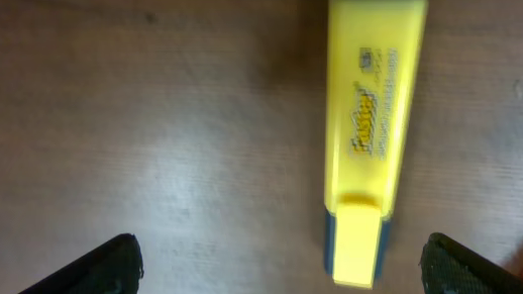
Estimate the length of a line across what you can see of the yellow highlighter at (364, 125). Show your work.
True span ≈ 2.5 cm
Edges: (327, 124), (406, 127)
Apparent span = √((406 - 327)² + (127 - 124)²) = 79 px
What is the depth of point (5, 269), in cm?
20.3
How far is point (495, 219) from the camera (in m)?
0.12
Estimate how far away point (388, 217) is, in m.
0.12
